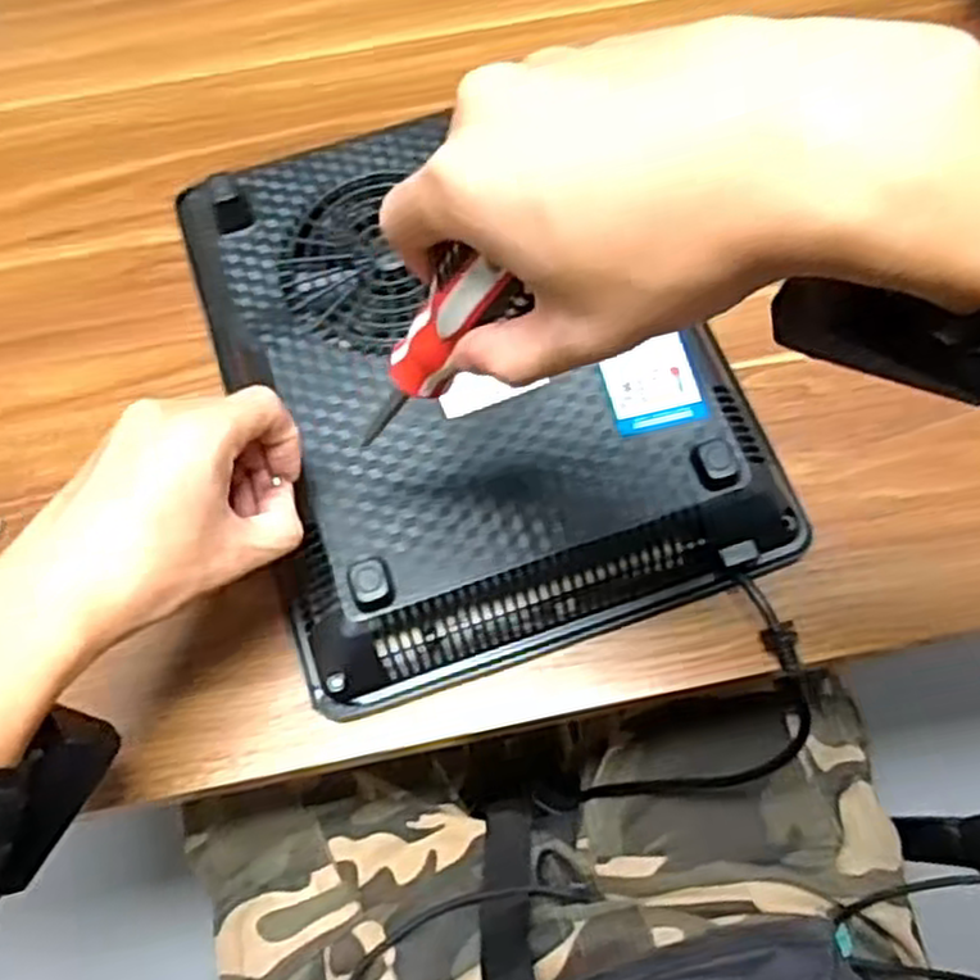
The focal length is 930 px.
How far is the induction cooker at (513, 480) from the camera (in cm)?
51.6
